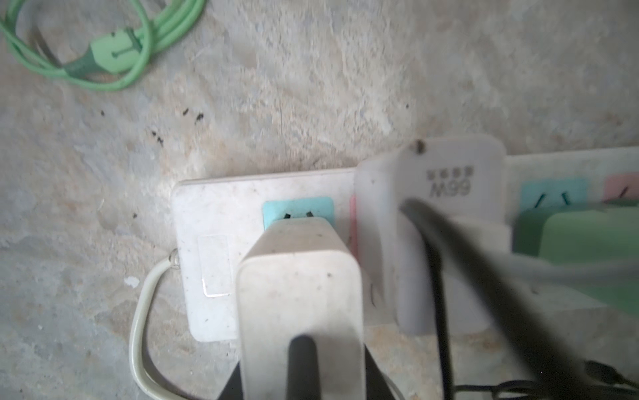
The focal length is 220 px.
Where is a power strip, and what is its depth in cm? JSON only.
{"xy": [214, 222], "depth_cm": 10.9}
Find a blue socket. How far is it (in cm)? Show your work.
Pixel: (297, 207)
Opposite edges: (263, 214), (334, 211)
Apparent span = sqrt((334 - 263)**2 + (214 - 211)**2) = 71 px
True span ~ 3.4 cm
Distance = focal length * true span / apparent span = 220 * 3.4 / 71 = 10.5 cm
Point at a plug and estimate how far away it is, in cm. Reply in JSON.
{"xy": [297, 277], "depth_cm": 5.4}
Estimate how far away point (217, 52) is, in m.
0.125
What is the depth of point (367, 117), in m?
0.132
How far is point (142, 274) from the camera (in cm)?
14.1
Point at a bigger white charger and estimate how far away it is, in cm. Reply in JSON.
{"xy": [449, 207], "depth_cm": 5.7}
